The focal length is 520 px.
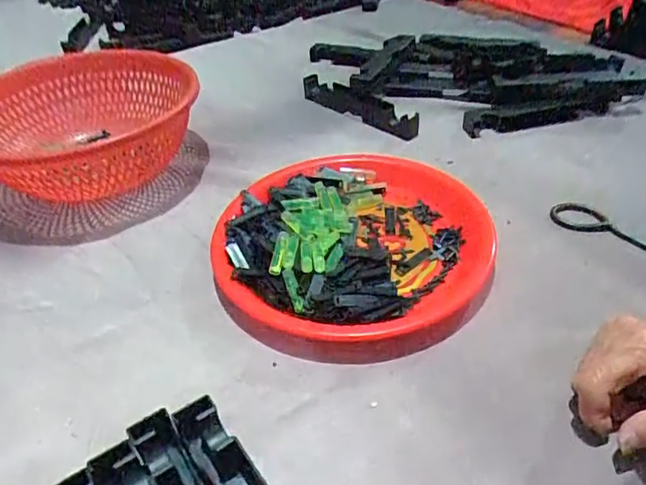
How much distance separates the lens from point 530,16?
110.6 centimetres

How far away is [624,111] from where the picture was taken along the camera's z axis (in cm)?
69.8

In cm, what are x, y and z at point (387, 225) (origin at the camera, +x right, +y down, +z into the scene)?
(6.7, -1.7, 53.5)

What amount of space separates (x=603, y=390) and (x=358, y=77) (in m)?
0.527

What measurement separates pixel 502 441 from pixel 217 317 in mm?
249

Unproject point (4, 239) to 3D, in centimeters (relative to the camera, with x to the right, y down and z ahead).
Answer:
(-32.6, -0.3, 55.8)

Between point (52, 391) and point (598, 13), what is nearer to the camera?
point (52, 391)

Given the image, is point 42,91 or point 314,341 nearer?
point 314,341

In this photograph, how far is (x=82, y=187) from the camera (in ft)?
1.763

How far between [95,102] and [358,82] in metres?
0.347

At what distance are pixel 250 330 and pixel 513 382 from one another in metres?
0.213

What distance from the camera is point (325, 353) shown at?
40.7 cm

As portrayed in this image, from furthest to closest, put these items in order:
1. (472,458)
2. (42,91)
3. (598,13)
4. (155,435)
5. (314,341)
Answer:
(598,13)
(42,91)
(314,341)
(472,458)
(155,435)

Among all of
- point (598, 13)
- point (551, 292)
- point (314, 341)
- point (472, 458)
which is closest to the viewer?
point (472, 458)

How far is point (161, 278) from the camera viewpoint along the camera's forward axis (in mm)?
495

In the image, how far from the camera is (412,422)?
37.3cm

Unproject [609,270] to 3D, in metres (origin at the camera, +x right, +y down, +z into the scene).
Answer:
(0.264, 0.026, 0.465)

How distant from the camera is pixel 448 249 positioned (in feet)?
1.635

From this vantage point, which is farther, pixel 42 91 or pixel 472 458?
pixel 42 91

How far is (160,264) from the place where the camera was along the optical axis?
0.507m

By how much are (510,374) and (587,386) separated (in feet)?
0.234

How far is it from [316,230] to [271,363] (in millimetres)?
136

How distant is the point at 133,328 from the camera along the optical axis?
45.6 centimetres
